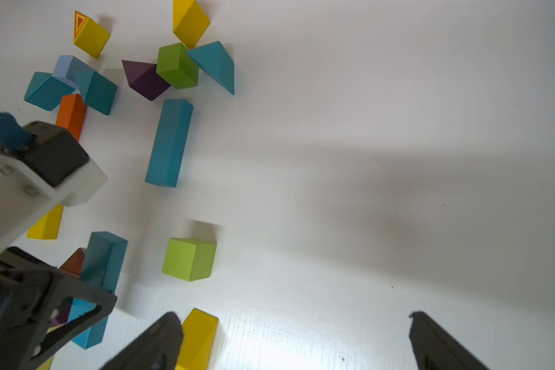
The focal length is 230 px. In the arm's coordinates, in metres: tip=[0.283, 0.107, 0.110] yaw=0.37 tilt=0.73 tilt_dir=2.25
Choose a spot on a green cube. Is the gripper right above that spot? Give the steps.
Green cube: pixel (190, 254)
Spot straight below the gripper: (322, 291)
Error right in the picture ≈ -0.109 m
Error up in the picture ≈ 0.027 m
Picture right, in the arm's axes = (cos(yaw), sin(yaw)) = (cos(0.37), sin(0.37)) = (0.932, 0.362)
Picture up, in the arm's axes = (-sin(yaw), cos(yaw)) = (-0.362, 0.932)
Move = error right × picture right + error up × picture up = -0.109 × (0.932, 0.362) + 0.027 × (-0.362, 0.932) = (-0.111, -0.014) m
New position = tip + move = (0.283, 0.107) + (-0.111, -0.014) = (0.172, 0.093) m
Length of the move = √((-0.111)² + (-0.014)²) = 0.112 m
Lined up (within 0.02 m)? 0.112 ≥ 0.02, so no
